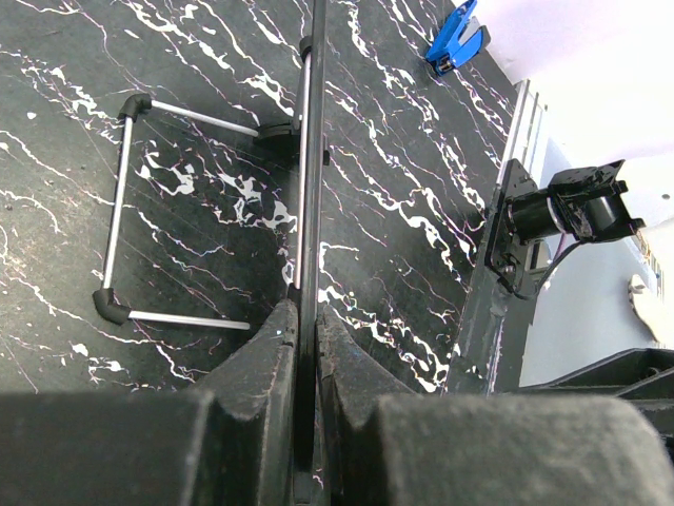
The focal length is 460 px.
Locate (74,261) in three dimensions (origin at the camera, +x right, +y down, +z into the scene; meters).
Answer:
(-0.159, 0.005, 0.267)

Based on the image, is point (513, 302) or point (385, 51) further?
point (513, 302)

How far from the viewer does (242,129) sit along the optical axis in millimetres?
370

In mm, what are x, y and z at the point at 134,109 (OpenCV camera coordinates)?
(-142, -101, 312)

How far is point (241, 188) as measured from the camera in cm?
35.8

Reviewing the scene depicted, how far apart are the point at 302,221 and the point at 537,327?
55.1cm

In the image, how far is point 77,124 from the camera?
28.6 centimetres

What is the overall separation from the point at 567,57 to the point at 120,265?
2.372 feet

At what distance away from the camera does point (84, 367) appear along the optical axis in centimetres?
25.7

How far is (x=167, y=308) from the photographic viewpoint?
0.979 feet

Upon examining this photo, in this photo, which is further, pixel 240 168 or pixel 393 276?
pixel 393 276

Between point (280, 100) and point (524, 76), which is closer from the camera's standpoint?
point (280, 100)

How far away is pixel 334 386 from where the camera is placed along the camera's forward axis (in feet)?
0.265

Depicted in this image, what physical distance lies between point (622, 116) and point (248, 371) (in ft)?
2.845

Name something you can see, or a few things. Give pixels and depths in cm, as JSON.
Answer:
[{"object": "blue clip", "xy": [455, 37], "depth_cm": 59.2}]

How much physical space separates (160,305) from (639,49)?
0.746 meters

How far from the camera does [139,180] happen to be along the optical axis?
1.002 ft

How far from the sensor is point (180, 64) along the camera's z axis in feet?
1.137
